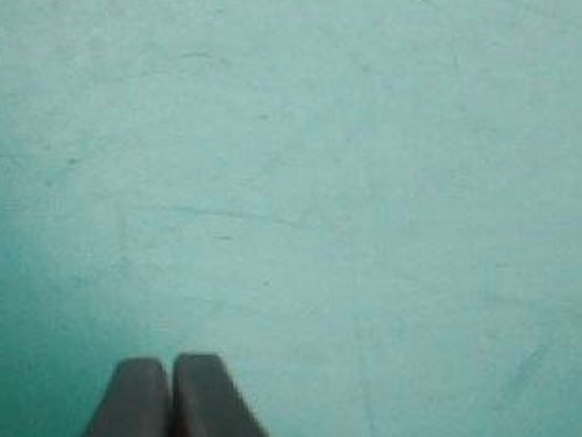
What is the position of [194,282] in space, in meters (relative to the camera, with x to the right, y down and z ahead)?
(-0.023, 0.016, 0.226)

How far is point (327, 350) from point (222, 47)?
81mm

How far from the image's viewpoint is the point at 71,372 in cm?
21.7

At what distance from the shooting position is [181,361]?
0.12m

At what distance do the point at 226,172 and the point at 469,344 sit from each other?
0.07 meters

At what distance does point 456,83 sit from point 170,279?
9.0cm

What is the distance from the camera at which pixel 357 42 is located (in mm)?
244

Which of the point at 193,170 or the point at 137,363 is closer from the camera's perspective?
the point at 137,363

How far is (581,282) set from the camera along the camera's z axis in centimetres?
24.4

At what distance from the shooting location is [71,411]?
215mm

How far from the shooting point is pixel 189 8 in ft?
0.78

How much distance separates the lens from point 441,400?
0.23 m

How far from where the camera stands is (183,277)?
225 mm

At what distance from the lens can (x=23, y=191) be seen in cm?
22.2

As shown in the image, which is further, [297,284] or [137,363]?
[297,284]

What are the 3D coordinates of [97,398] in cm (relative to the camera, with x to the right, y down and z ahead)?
(-4.6, 4.3, 21.7)

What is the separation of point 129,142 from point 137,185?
1.1 centimetres

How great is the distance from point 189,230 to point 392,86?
6.5 cm

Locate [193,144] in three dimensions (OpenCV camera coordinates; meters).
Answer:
(-0.024, -0.019, 0.231)

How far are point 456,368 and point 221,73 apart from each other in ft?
0.30

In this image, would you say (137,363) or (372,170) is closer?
(137,363)
